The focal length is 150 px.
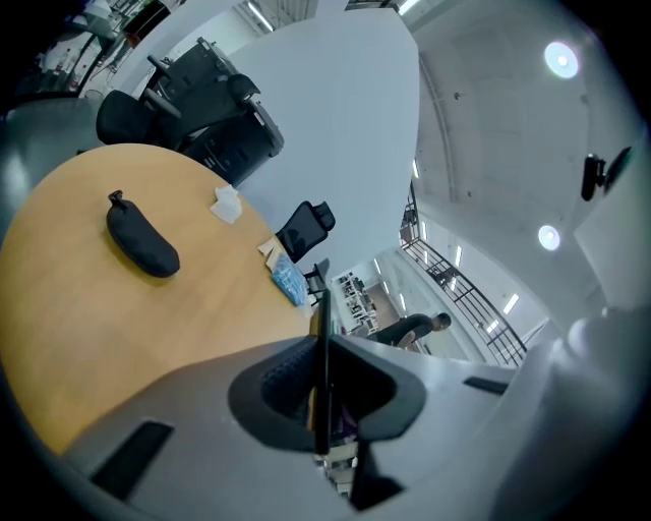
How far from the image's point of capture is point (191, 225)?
0.33m

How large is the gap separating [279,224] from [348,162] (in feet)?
4.34

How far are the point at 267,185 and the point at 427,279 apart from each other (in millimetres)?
4186

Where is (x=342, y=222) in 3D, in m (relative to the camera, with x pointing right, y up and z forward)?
(0.300, 0.593, 2.419)

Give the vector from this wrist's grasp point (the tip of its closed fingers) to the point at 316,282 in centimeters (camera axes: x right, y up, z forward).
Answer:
(-9.5, -24.6, 184.2)

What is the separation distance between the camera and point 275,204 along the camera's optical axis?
2.02 metres

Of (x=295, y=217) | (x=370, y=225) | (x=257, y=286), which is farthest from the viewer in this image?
(x=370, y=225)

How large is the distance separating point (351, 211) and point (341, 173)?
0.60 m

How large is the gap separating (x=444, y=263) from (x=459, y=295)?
113.0 centimetres

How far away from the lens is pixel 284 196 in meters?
1.99

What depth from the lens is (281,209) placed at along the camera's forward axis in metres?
2.09

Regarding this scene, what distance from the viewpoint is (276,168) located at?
5.731ft

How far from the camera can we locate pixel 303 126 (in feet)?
4.93

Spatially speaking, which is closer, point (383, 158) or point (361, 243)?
point (383, 158)

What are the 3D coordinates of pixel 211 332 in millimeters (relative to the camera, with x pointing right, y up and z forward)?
(-229, -149, 254)

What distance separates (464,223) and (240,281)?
598.8 cm

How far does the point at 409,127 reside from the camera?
5.359ft

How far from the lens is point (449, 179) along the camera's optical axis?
4.14 metres

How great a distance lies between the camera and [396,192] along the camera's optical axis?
2.27 meters

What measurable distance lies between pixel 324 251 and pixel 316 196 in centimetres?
98.1

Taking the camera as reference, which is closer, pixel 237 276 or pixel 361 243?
pixel 237 276

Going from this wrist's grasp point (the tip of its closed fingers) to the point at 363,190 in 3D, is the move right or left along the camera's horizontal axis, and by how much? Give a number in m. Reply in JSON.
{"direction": "right", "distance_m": 0.592}

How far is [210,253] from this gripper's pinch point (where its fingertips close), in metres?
0.40

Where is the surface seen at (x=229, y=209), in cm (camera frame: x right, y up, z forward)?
(-31.5, 16.8, 45.4)

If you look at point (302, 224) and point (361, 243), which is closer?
point (302, 224)

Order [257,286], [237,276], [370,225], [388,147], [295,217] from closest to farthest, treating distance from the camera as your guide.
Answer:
[237,276]
[257,286]
[295,217]
[388,147]
[370,225]

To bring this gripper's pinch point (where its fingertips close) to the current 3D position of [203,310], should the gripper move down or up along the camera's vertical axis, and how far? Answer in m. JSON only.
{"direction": "down", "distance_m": 0.055}
